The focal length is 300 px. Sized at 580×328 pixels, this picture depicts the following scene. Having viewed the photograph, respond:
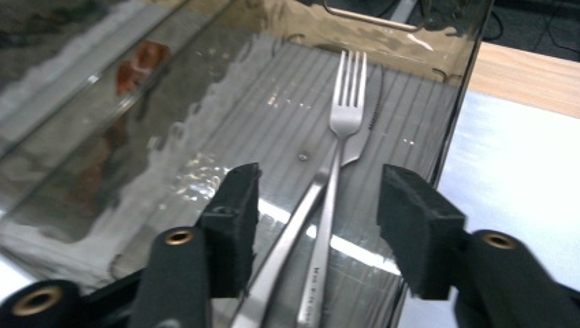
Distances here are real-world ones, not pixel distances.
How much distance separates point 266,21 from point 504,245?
0.237 m

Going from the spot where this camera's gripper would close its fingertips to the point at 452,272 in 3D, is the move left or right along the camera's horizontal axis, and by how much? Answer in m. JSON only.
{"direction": "right", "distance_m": 0.030}

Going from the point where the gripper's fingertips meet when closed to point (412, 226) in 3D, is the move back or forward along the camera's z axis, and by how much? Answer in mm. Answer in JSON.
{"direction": "back", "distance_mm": 34}

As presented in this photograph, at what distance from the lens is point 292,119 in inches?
9.26

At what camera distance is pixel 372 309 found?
0.163 metres

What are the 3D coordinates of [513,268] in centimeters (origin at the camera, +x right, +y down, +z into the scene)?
(4.2, 2.0, 5.6)

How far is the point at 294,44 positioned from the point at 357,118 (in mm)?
111

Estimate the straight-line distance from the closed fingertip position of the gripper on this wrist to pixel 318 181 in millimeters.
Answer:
89

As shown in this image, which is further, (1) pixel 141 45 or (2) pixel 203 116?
(2) pixel 203 116

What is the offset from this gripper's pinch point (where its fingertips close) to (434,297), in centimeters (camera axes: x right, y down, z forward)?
(2.8, 2.7, -3.8)

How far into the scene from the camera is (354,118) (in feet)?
0.720

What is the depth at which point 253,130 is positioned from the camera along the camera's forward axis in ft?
0.761

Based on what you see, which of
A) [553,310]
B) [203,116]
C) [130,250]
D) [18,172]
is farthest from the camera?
[203,116]

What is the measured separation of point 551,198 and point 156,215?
253 millimetres

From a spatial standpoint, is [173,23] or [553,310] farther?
[173,23]

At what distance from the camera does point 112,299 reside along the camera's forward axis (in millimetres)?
62

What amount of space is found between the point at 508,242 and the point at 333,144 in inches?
6.30

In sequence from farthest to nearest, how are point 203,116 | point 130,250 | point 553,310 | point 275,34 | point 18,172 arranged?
point 275,34 > point 203,116 > point 130,250 > point 18,172 > point 553,310

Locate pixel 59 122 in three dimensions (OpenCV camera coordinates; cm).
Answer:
(-12.0, -2.2, 15.4)

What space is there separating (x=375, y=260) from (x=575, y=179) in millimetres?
139

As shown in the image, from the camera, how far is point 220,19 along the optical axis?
19.5 cm

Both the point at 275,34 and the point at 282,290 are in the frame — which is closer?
the point at 282,290

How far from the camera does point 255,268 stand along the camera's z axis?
7.05 inches

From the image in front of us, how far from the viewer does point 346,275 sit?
173 millimetres

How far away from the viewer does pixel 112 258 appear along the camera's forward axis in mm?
183

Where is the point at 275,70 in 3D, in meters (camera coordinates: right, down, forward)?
(-0.012, -0.083, 0.265)

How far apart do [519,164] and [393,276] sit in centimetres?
11.6
